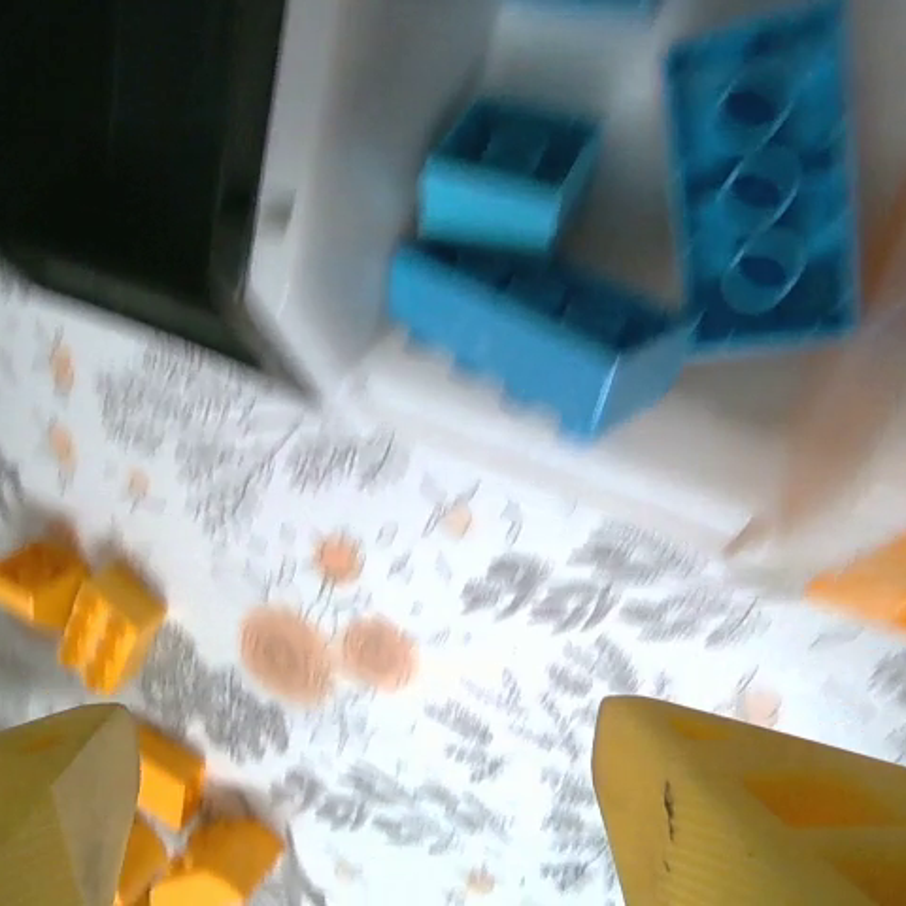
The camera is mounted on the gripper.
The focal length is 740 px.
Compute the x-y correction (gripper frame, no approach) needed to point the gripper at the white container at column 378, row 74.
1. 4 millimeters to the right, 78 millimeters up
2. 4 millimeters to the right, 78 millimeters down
1.
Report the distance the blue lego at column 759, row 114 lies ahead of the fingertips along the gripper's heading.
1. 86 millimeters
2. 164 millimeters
1.
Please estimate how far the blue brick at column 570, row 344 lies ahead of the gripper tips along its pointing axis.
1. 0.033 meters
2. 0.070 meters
2.
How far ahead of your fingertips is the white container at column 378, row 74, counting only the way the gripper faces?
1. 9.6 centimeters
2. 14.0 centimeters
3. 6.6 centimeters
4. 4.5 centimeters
1.
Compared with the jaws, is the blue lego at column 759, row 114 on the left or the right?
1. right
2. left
1.
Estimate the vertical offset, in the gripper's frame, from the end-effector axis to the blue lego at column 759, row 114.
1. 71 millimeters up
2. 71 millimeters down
1.
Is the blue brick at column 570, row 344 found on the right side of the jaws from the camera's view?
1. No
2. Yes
2.
